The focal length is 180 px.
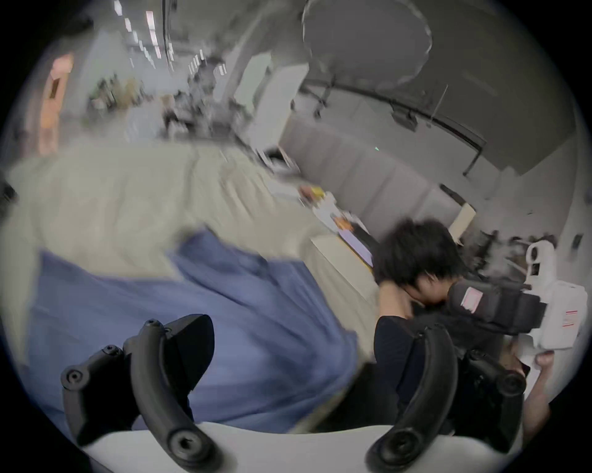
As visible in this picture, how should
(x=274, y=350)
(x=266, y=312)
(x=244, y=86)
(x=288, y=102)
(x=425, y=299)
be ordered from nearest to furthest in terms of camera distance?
(x=274, y=350), (x=266, y=312), (x=425, y=299), (x=288, y=102), (x=244, y=86)

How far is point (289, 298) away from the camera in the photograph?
0.30m

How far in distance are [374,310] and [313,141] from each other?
2.862 feet

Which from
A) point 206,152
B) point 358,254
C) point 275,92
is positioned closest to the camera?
point 358,254

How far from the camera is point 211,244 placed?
32.4 cm

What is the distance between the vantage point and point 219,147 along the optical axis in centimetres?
86.1

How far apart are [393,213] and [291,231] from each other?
1.552ft

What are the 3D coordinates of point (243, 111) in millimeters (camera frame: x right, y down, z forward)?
(-1091, -2614, 2943)

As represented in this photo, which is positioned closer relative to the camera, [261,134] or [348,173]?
[348,173]

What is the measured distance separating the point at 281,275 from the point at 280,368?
17.7 centimetres

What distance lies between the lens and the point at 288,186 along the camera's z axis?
799 mm

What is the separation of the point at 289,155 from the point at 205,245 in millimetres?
885

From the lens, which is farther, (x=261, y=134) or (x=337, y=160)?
(x=261, y=134)

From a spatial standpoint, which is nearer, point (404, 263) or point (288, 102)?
point (404, 263)

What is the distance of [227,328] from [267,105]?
365.0cm

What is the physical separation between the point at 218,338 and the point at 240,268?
0.14 m

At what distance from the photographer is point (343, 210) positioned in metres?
0.82

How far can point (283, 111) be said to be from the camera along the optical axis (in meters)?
2.29

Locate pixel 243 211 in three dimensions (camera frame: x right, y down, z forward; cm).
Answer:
(-14.9, -7.3, 47.4)

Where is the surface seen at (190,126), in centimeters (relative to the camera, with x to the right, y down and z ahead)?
(-218.8, -228.6, 271.4)

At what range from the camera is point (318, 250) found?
0.50 m

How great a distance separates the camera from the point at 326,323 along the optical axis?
286mm

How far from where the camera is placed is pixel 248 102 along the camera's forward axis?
9.331 feet
